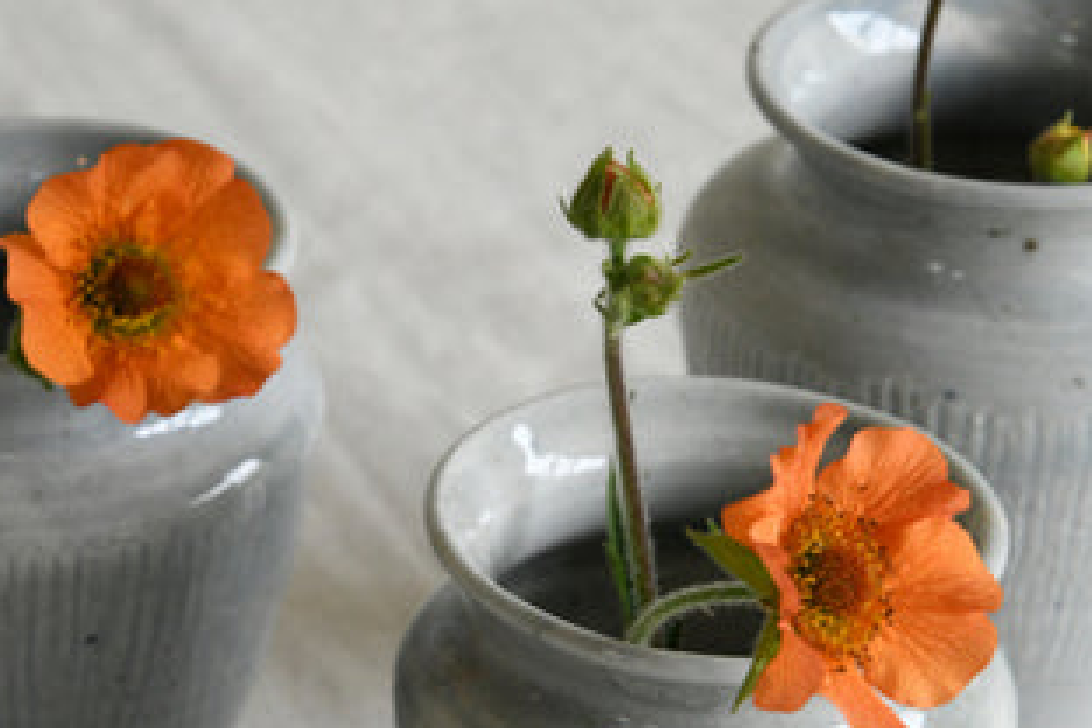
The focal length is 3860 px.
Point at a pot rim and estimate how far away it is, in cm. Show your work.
Pixel: (593, 467)
Opposite edges: (432, 523), (971, 467)
Size in pixels = √((971 - 432)² + (523 - 467)²) = 542 px
Physical size ≈ 7.2 cm
Depth = focal length × physical size / size in pixels = 3860 × 7.2 / 542 = 51.3 cm
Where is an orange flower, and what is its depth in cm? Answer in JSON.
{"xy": [869, 575], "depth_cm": 46.4}
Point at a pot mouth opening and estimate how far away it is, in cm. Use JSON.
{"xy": [1016, 78], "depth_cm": 61.5}
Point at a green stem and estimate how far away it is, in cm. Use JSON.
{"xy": [936, 5], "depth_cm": 56.9}
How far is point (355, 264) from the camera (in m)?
0.77
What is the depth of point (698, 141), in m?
0.82
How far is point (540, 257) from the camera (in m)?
0.78
